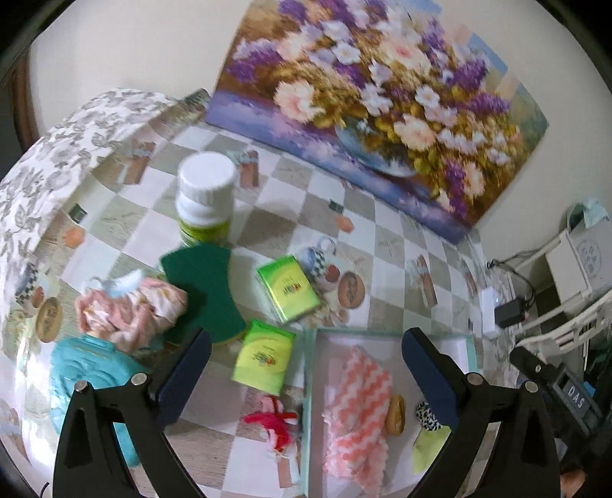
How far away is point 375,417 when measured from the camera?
0.186m

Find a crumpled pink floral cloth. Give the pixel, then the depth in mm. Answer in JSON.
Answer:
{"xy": [130, 310], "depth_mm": 148}

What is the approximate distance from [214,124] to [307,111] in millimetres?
170

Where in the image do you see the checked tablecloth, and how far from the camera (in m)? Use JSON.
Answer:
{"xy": [386, 238], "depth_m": 0.365}

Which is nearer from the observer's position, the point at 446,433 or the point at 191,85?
the point at 446,433

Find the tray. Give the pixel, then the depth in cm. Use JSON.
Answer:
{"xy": [311, 387], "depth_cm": 20.4}

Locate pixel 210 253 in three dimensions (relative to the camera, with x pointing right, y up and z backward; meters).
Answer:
(-0.092, 0.009, -0.217)

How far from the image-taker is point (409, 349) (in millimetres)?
99

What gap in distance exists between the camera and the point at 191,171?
0.165 metres

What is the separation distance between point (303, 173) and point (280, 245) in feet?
0.501

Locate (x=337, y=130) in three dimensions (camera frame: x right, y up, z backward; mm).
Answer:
(54, 220, -343)

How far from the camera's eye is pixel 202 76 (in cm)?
34.3

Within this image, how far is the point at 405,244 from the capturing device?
1.233 feet

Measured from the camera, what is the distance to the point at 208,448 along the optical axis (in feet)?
0.504

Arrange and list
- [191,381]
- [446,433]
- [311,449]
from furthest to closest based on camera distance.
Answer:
[446,433]
[311,449]
[191,381]

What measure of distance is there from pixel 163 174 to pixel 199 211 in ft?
0.524

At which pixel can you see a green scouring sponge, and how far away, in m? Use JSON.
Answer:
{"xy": [207, 287], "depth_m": 0.201}

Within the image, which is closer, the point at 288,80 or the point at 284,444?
the point at 284,444

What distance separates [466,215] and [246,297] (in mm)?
456

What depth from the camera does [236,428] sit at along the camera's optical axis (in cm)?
17.4

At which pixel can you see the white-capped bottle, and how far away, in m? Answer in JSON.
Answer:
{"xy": [207, 199], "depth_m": 0.174}

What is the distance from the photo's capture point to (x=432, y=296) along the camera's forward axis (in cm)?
34.7
